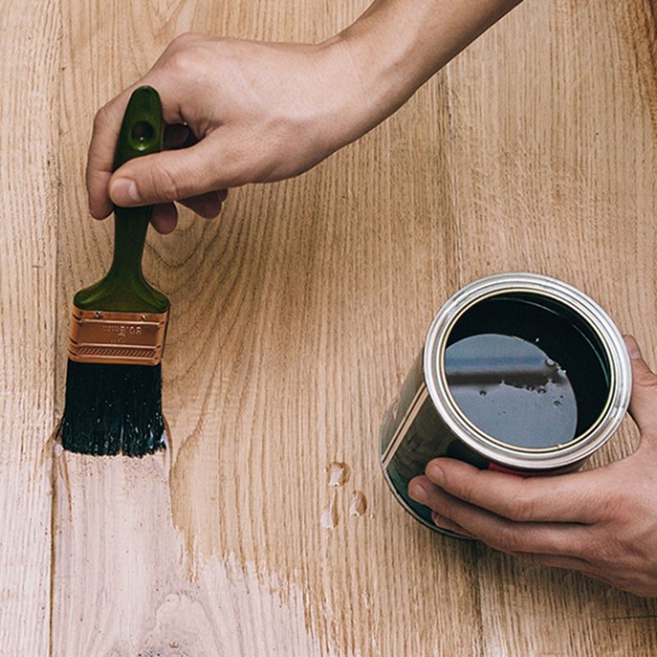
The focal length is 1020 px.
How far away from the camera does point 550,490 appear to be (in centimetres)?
64

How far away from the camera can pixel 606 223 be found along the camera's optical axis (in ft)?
2.82

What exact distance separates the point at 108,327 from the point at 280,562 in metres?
0.22

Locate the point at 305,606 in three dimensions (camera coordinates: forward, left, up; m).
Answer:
(0.76, 0.02, -0.21)

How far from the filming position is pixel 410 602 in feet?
2.53

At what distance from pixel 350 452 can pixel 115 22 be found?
0.42 m

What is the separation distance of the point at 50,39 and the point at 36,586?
451 mm

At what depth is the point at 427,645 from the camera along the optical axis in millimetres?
762

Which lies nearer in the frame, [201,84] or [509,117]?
[201,84]

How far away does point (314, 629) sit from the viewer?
2.49ft

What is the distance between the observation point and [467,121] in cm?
88

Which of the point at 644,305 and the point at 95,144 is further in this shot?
the point at 644,305

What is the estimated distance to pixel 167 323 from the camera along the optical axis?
30.4 inches

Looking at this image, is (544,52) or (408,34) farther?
(544,52)

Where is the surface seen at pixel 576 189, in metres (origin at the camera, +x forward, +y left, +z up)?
(0.87, -0.21, 0.12)

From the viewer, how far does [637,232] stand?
2.82 ft

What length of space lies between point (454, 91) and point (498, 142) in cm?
6

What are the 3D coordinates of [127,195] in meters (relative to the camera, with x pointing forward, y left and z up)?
(0.67, 0.13, 0.09)

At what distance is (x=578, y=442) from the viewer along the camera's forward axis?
609mm

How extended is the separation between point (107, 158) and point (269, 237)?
0.57 feet
